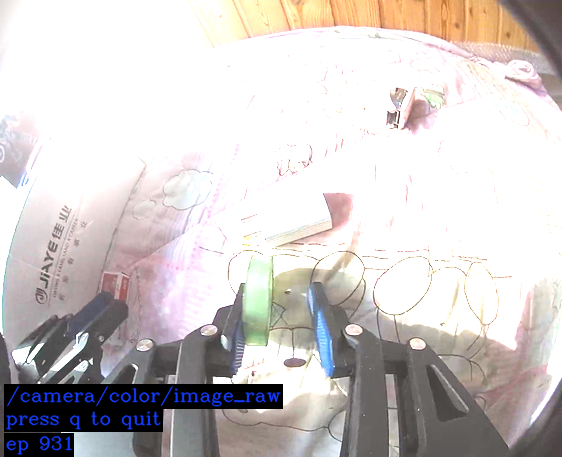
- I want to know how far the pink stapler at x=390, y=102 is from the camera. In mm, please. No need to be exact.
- 144mm.
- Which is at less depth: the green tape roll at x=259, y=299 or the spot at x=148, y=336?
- The green tape roll at x=259, y=299.
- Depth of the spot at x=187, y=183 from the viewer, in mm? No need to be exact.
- 195mm.
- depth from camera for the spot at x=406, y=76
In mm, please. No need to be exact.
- 186mm.
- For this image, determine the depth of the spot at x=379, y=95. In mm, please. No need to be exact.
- 152mm.
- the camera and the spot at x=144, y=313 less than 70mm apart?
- No.
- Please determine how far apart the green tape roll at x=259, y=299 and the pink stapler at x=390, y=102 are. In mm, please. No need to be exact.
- 184mm.
